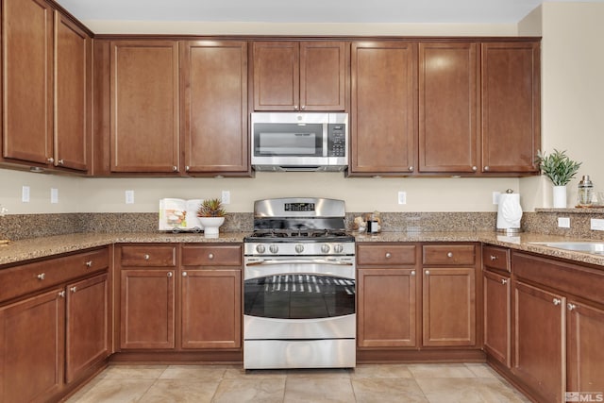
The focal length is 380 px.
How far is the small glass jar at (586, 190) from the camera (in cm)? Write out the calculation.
Endpoints: (585, 175), (585, 205)
True span: about 21.5 cm
Apparent span = 205 - 175 = 30 px
Depth = focal length * true span / apparent span = 380 * 21.5 / 30 = 272.3 cm
